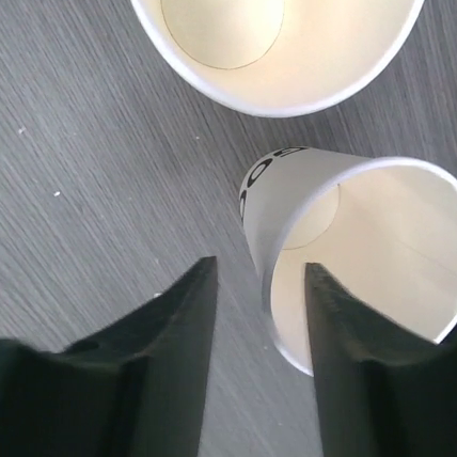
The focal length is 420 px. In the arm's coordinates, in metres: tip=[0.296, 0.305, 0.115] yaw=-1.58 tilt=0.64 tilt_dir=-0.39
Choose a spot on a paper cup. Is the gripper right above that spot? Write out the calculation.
Paper cup: pixel (272, 40)
Spot straight below the gripper: (215, 204)
Error right in the picture: about 0.030 m
Error up in the picture: about 0.087 m
Picture right, in the arm's axes = (cos(yaw), sin(yaw)) = (cos(-1.58), sin(-1.58)) = (-0.009, -1.000)
Picture up, in the arm's axes = (-sin(yaw), cos(yaw)) = (1.000, -0.009)
Move = error right * picture right + error up * picture up = 0.030 * (-0.009, -1.000) + 0.087 * (1.000, -0.009) = (0.087, -0.031) m
New position = tip + move = (0.296, 0.305) + (0.087, -0.031) = (0.383, 0.274) m
Distance to move = sqrt(0.087^2 + (-0.031)^2) = 0.092 m
Lined up (within 0.02 m)? 0.092 >= 0.02, so no
